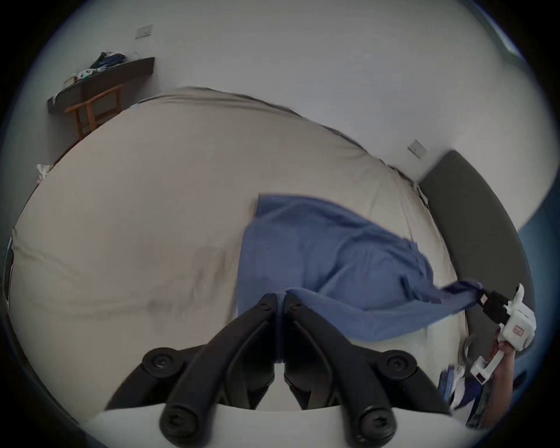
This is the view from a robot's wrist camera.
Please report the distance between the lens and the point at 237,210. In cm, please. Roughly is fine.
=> approximately 32 cm
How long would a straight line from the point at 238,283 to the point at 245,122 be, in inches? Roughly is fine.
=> approximately 23 in
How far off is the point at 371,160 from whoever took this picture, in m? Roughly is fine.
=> approximately 0.87 m
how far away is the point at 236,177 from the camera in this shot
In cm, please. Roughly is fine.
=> approximately 37 cm
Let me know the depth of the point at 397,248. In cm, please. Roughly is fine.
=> approximately 42 cm
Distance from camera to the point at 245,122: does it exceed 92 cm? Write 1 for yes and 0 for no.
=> 0
